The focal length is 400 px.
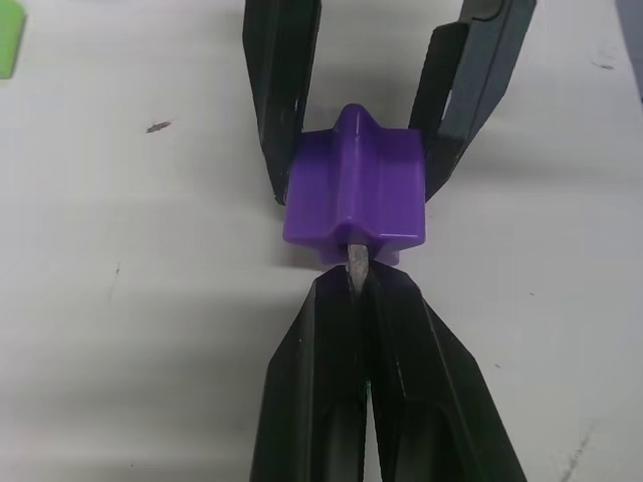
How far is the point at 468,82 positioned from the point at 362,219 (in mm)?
36

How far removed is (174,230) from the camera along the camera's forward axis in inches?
4.65

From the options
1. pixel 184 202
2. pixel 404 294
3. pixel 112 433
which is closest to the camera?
pixel 404 294

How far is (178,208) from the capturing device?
121mm

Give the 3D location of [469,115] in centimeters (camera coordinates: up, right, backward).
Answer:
(2.7, 3.2, -8.6)

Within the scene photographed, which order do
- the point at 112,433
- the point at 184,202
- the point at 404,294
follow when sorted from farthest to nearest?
the point at 184,202 → the point at 112,433 → the point at 404,294

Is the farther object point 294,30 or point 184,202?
point 184,202

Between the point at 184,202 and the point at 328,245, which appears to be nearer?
the point at 328,245

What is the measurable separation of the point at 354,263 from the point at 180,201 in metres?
0.062

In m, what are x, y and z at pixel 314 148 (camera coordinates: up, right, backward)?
(0.022, -0.002, -0.095)

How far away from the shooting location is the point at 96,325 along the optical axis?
0.108 metres

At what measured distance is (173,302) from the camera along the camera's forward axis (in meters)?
0.111

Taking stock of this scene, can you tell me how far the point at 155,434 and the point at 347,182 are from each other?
0.079 metres

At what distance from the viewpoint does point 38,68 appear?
14.0 cm

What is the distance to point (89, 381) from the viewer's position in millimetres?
103

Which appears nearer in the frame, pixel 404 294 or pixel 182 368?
pixel 404 294

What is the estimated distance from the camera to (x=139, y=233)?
11.8cm

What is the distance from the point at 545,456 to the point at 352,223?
0.081 meters

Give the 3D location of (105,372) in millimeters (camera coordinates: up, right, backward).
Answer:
(-35, -58, -104)

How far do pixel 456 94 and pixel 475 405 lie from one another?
6.1cm

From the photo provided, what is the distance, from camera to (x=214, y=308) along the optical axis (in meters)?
0.110

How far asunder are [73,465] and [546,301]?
0.134 m

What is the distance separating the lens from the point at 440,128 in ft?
0.285
